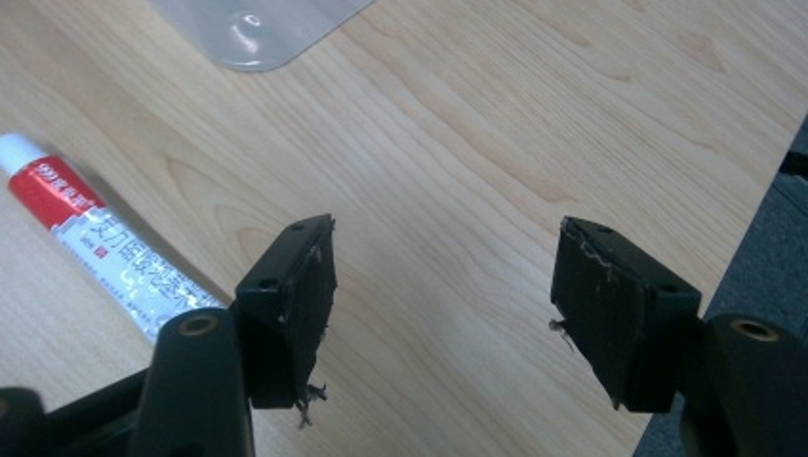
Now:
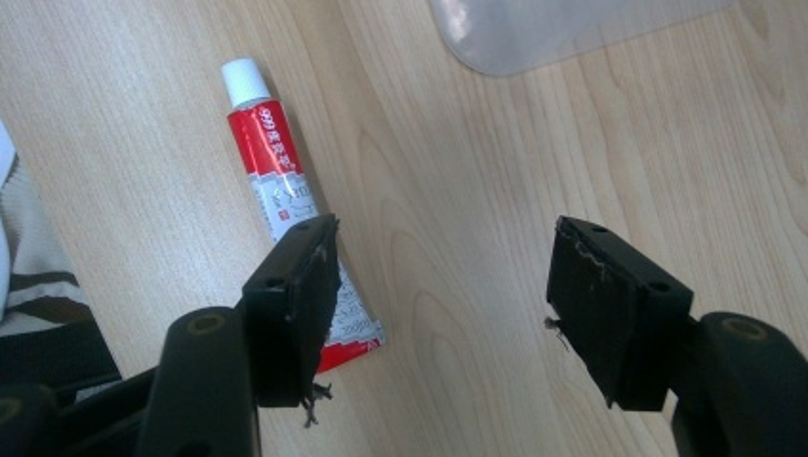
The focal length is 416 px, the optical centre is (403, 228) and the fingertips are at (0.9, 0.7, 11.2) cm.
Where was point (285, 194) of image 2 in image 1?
[93, 231]
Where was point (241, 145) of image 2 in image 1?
[30, 207]
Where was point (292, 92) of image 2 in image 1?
[84, 154]
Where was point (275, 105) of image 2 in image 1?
[54, 160]
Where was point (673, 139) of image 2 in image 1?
[458, 54]
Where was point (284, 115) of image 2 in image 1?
[71, 166]
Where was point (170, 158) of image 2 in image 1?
out of view
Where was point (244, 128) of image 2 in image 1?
[25, 187]
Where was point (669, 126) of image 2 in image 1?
[449, 46]
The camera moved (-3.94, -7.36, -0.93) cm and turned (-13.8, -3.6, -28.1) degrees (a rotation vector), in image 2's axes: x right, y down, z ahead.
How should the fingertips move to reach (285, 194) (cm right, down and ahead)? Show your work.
Same point in image 1: (93, 231)
Lens distortion: small
Corrected for the turn = (93, 231) rotated by (13.8, 3.6, 28.1) degrees = (171, -12)
Disparity in y = -12 - 194 = -206 px
Pixels from centre = -12 - 228 = -240 px
Depth = (focal length · move down - pixels from centre · move ahead) / disparity = (416 · (-7.36) - (-240) · (-0.93)) / (-206) = (-3061.76 - 223.2) / (-206) = -3284.96 / (-206) = 15.9 cm
Right of the camera = (x - centre x) · depth / focal length = (285 - 403) · 15.9 / 416 = -4.5 cm
Down from the camera = (y - centre y) · depth / focal length = (194 - 228) · 15.9 / 416 = -1.3 cm
From the fingertips = (right, down, depth) - fingertips = (-4.5, -1.3, 15.9) - (0.9, 0.7, 11.2) = (-5.4, -2.0, 4.7) cm
Is that point where the fingertips would close? no
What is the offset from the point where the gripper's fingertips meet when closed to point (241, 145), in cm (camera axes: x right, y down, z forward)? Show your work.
Same point in image 1: (30, 207)
Lens distortion: small
Corrected for the turn = (30, 207) rotated by (13.8, 3.6, 28.1) degrees = (121, -68)
Disparity in y = -68 - 145 = -213 px
Pixels from centre = -68 - 228 = -296 px
Depth = (focal length · move down - pixels from centre · move ahead) / disparity = (416 · (-7.36) - (-296) · (-0.93)) / (-213) = (-3061.76 - 275.28) / (-213) = -3337.04 / (-213) = 15.7 cm
Right of the camera = (x - centre x) · depth / focal length = (241 - 403) · 15.7 / 416 = -6.1 cm
Down from the camera = (y - centre y) · depth / focal length = (145 - 228) · 15.7 / 416 = -3.1 cm
From the fingertips = (right, down, depth) - fingertips = (-6.1, -3.1, 15.7) - (0.9, 0.7, 11.2) = (-7.0, -3.8, 4.5) cm
Is that point where the fingertips would close? no
